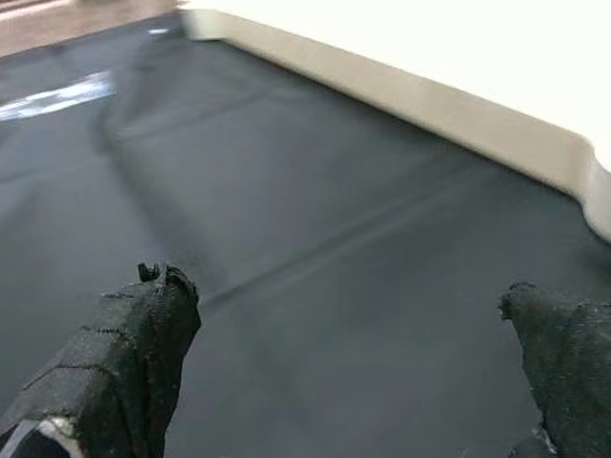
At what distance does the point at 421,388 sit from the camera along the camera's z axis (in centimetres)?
16.9

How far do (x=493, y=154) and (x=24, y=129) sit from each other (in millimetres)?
346

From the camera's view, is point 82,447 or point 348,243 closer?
point 82,447

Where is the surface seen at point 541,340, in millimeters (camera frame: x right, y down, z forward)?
(42, 20, 90)

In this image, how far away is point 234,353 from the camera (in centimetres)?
19.4

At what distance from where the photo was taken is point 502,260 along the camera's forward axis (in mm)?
212

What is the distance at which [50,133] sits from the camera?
389 millimetres

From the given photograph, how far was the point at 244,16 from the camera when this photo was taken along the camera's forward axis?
1.524ft

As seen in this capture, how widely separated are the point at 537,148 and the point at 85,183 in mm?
260

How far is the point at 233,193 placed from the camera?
0.939 feet

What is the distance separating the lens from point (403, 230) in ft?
0.781

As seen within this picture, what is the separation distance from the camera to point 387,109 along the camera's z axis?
34.3 centimetres

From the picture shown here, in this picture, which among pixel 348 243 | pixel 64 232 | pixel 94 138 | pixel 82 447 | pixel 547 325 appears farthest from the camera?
pixel 94 138

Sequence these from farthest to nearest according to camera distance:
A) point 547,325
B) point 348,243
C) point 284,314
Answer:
point 348,243 → point 284,314 → point 547,325

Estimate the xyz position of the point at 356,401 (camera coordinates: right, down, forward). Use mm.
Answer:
(17, 57, 169)

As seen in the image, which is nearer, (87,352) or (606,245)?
(87,352)

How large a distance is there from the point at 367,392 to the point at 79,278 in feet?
0.488

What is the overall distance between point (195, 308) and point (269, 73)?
14.17 inches

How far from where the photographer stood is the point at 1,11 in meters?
0.846

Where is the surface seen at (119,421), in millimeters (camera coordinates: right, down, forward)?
(-25, 26, 71)

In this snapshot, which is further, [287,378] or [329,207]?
[329,207]

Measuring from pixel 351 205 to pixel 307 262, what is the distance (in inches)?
1.81

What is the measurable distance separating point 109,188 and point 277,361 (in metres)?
0.176
